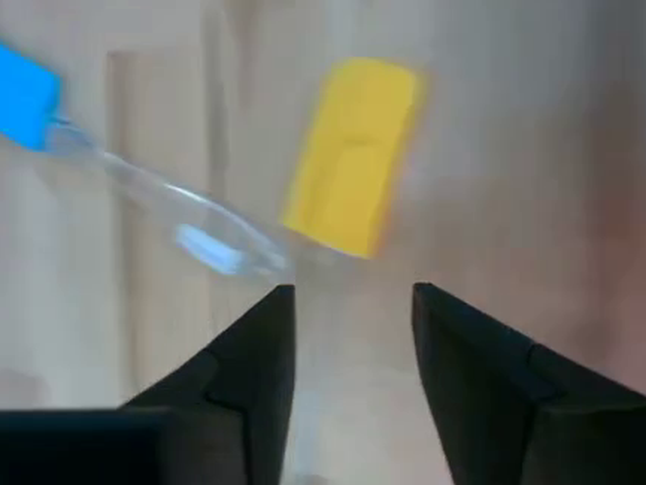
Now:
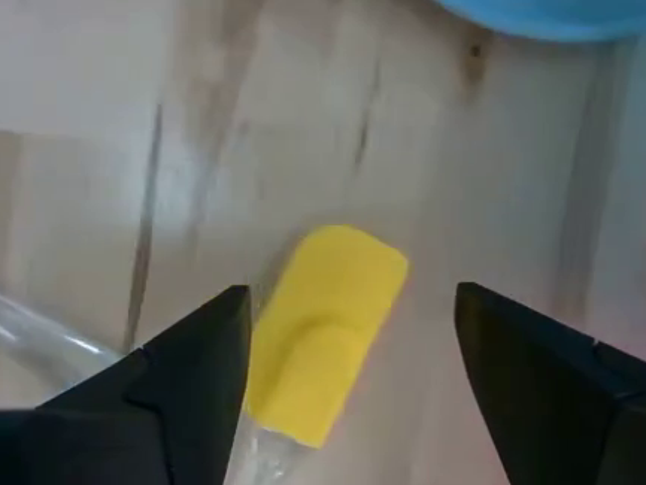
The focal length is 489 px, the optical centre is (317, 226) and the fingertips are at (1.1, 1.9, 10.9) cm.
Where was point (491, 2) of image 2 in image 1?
out of view
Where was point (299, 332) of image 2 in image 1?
[336, 153]
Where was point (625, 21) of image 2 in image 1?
out of view
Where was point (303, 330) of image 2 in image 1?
[339, 151]
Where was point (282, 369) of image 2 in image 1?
[326, 186]
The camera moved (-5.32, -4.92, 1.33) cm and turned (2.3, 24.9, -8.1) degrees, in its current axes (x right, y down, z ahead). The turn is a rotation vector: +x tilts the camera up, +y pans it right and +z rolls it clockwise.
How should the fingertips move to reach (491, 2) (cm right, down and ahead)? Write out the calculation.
Match in image 1: out of view, so can't triangulate
Depth by eye ≈ 11.9 cm
Right of the camera = (x − centre x) × depth / focal length = (491 − 317) × 11.9 / 489 = 4.2 cm
Down from the camera = (y − centre y) × depth / focal length = (2 − 226) × 11.9 / 489 = -5.5 cm
From the fingertips = (right, down, depth) − fingertips = (4.2, -5.5, 11.9) − (1.1, 1.9, 10.9) = (3.1, -7.4, 1.0) cm
Is that point where the fingertips would close? no
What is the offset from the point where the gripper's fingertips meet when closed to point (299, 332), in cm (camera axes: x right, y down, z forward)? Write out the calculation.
Match in image 1: (336, 153)
Lens distortion: small
Without the rotation = (336, 153) rotated by (-2.3, -24.9, 8.1) degrees = (124, 156)
Shift in y = 156 − 332 = -176 px
Pixels from centre = 156 − 226 = -70 px
Depth = (focal length × move down − pixels from centre × move ahead) / shift = (489 × (-4.92) − (-70) × 1.33) / (-176) = (-2405.88 − (-93.1)) / (-176) = -2312.78 / (-176) = 13.1 cm
Right of the camera = (x − centre x) × depth / focal length = (299 − 317) × 13.1 / 489 = -0.5 cm
Down from the camera = (y − centre y) × depth / focal length = (332 − 226) × 13.1 / 489 = 2.8 cm
From the fingertips = (right, down, depth) − fingertips = (-0.5, 2.8, 13.1) − (1.1, 1.9, 10.9) = (-1.6, 0.9, 2.2) cm
Is that point where the fingertips would close? no
